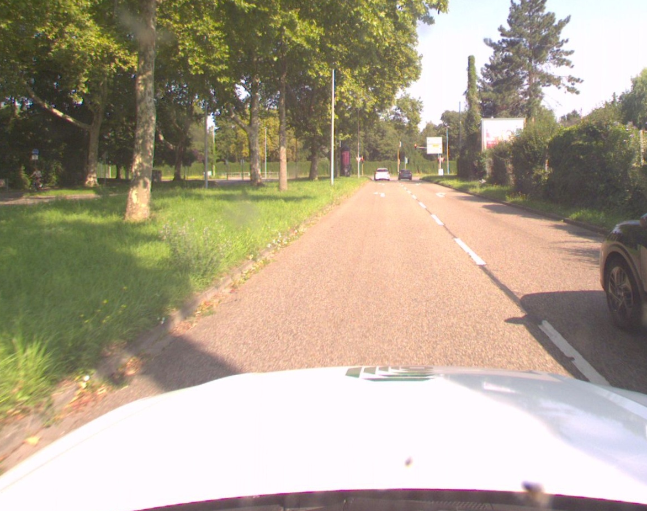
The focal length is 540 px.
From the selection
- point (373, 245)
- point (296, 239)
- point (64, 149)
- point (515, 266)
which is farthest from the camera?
point (64, 149)

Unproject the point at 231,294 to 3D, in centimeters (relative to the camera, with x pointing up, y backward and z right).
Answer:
(-44, -697, -109)

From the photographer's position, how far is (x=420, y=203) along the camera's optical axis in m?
21.7

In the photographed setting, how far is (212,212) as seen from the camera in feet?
46.2

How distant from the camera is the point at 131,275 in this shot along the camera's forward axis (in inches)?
265

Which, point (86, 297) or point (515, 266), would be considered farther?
point (515, 266)

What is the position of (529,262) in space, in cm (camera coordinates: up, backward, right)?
(-12, -839, 333)

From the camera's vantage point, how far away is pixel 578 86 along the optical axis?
149 ft

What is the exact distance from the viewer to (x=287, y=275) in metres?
7.99

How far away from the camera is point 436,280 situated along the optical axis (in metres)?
7.33

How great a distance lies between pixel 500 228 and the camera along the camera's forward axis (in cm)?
1292

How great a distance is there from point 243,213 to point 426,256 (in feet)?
20.0

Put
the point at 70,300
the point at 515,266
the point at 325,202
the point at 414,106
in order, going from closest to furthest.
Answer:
the point at 70,300 < the point at 515,266 < the point at 325,202 < the point at 414,106

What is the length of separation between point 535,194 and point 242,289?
16.5 meters

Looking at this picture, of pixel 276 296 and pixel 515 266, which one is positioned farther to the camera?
pixel 515 266

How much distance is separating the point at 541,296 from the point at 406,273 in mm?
2077

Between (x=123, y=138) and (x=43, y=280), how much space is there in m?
63.1

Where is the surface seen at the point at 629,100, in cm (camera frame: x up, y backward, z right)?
(1349, -4382, 2762)

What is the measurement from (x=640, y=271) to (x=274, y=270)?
5265 millimetres

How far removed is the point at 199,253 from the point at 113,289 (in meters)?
0.98

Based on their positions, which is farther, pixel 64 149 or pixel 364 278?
pixel 64 149

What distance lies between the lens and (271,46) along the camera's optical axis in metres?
15.6

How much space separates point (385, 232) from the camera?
12.5 meters
